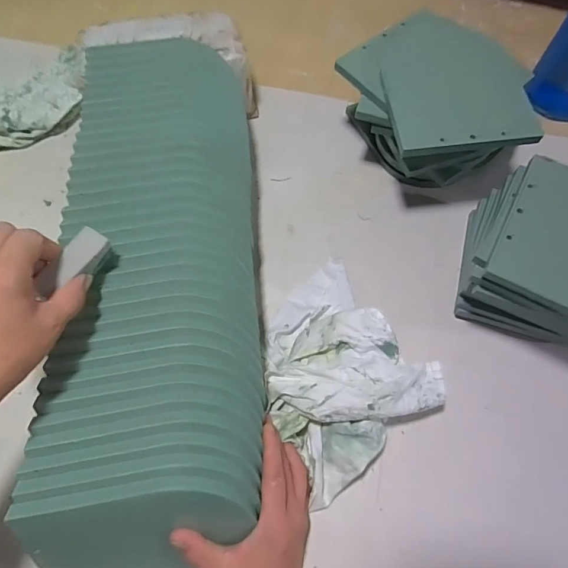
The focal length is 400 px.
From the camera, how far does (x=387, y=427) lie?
0.428 meters

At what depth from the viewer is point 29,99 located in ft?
1.852

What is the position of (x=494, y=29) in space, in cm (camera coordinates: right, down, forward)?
(36.3, -43.8, 69.4)

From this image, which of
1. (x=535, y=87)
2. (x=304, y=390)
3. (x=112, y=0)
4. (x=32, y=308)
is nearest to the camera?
(x=32, y=308)

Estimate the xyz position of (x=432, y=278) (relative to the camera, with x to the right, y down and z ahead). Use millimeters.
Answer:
(179, -6, 488)

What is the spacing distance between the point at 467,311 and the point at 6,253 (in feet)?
1.418

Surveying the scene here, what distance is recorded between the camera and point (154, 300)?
372mm

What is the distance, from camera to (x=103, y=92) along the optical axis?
455 millimetres

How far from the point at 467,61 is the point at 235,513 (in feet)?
1.727

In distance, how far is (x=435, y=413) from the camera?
437 millimetres

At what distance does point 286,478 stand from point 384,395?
11.7cm

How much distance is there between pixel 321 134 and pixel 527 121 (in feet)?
0.872

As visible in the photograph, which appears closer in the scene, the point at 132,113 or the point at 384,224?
the point at 132,113

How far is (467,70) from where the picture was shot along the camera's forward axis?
0.461 m

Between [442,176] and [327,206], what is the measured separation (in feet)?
0.484

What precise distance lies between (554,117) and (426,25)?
25.2 cm

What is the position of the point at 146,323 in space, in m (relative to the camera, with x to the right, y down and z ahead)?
(-0.123, 0.035, 0.365)

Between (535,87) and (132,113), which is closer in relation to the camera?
(132,113)

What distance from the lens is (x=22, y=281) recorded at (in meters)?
0.274

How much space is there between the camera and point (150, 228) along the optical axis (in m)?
0.395

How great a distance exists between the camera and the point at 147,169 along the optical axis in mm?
421

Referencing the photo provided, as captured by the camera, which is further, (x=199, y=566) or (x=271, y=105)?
(x=271, y=105)

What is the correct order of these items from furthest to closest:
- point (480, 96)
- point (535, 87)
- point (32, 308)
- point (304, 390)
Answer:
point (535, 87) → point (480, 96) → point (304, 390) → point (32, 308)
